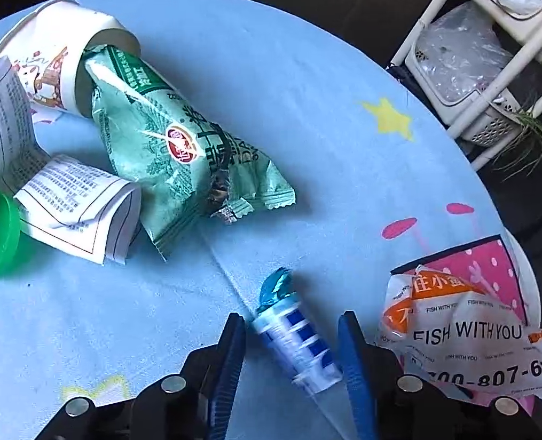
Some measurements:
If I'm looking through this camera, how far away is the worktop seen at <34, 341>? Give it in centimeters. 9.9 cm
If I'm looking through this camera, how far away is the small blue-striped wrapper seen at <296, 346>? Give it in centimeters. 11.3 cm
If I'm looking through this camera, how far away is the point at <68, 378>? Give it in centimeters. 9.7 cm
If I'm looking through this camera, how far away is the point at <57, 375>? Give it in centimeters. 9.6 cm
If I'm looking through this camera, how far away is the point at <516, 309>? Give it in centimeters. 17.7 cm
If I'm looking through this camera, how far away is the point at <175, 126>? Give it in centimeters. 12.4 cm
